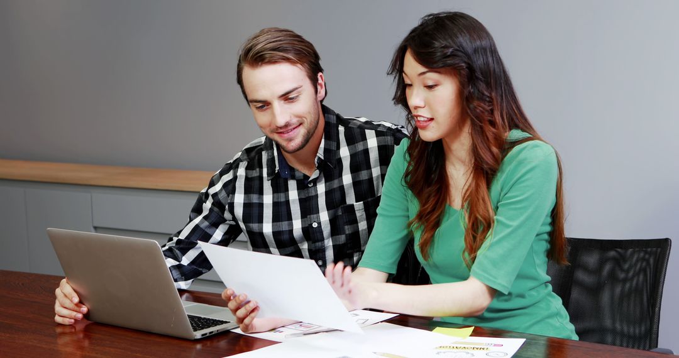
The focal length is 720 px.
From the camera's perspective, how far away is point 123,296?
4.86 feet

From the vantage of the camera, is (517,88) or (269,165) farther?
(517,88)

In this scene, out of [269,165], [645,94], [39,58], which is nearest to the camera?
[269,165]

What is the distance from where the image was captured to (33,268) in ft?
11.6

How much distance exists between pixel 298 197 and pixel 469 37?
2.33 ft

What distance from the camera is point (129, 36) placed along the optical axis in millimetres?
3693

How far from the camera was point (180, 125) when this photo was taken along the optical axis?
11.9ft

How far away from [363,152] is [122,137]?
217cm

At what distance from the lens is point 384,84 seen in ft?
10.2

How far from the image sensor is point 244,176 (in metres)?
2.04

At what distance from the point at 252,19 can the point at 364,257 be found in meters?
1.94

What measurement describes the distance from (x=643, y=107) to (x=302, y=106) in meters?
1.40

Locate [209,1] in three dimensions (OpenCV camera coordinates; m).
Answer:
(-0.63, -0.86, 3.47)

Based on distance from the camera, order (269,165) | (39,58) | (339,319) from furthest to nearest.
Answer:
(39,58), (269,165), (339,319)

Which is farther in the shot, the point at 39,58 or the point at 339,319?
the point at 39,58

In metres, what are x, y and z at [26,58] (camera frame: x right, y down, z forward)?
(-1.76, -0.67, 4.03)

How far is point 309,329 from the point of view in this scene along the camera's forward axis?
4.71 ft

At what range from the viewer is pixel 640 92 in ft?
8.58

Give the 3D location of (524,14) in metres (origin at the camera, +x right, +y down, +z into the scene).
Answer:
(0.71, -0.63, 2.77)

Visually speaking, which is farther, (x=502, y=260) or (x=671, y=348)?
(x=671, y=348)

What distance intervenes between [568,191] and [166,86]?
202cm

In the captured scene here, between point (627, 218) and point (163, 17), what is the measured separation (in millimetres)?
2348

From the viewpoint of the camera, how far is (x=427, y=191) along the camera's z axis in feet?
5.47
